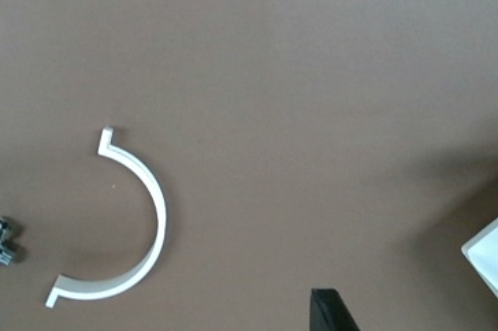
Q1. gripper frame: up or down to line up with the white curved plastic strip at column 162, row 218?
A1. down

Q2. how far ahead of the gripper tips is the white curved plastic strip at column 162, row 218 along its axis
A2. ~37cm

